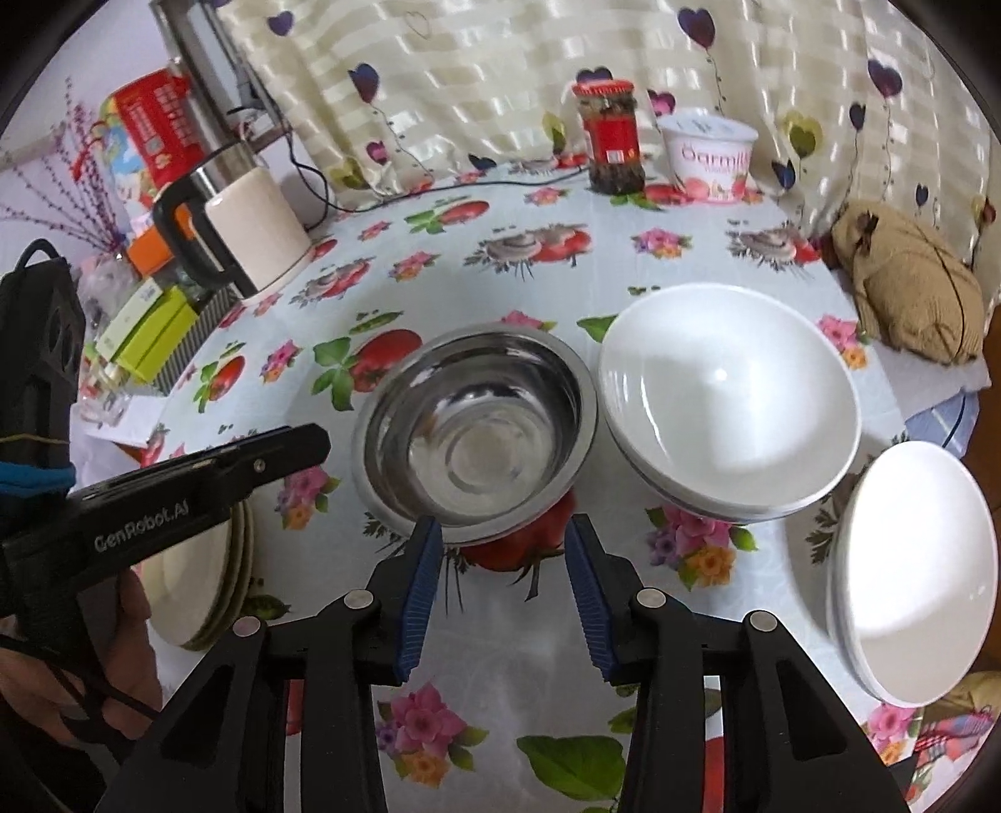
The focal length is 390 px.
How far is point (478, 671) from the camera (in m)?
0.153
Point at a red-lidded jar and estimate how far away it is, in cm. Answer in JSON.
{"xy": [614, 135], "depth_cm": 29.8}
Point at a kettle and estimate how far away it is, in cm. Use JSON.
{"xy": [244, 226], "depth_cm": 37.9}
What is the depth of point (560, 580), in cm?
16.9
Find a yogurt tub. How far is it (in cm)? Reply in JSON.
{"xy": [711, 157], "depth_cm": 27.1}
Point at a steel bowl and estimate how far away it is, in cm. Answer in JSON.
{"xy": [473, 432], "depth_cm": 22.9}
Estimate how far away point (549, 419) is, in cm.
21.3
